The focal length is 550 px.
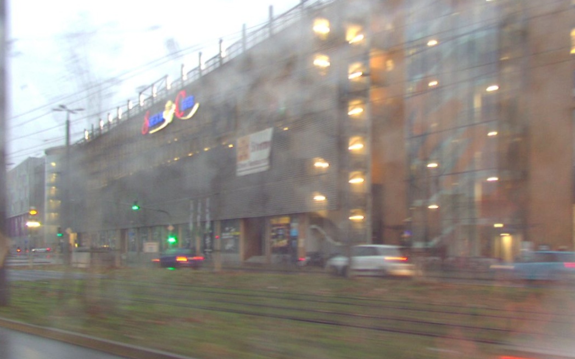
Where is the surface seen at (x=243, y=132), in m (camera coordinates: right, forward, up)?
(-4.90, 60.37, 4.98)

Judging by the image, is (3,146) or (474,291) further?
(474,291)

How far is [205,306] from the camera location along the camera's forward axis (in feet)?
47.4

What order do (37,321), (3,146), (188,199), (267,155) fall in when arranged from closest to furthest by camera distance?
1. (37,321)
2. (3,146)
3. (267,155)
4. (188,199)

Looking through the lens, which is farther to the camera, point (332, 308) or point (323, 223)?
point (323, 223)

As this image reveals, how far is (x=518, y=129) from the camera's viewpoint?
39298 millimetres

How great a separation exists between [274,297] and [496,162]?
28366 mm

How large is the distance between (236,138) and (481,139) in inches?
1157

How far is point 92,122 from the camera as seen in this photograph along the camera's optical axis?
1048 cm

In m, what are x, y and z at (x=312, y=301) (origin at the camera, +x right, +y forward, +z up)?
(0.71, 15.65, -3.43)

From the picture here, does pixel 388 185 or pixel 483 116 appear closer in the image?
pixel 483 116

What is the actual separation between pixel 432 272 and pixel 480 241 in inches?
716

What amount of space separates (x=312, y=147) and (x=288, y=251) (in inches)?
395

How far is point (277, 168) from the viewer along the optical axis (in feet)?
178

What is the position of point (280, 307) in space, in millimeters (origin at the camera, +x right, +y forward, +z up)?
(-171, 14168, -3268)

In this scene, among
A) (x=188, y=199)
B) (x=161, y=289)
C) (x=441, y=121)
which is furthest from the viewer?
(x=188, y=199)

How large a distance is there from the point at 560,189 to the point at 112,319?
34359mm

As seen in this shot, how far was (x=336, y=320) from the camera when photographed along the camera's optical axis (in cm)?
1152

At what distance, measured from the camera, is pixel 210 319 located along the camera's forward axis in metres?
10.7

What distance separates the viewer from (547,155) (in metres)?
37.7

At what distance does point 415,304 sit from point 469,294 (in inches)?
128

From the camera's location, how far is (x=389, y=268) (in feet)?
74.2

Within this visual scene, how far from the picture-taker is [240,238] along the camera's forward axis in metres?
59.2
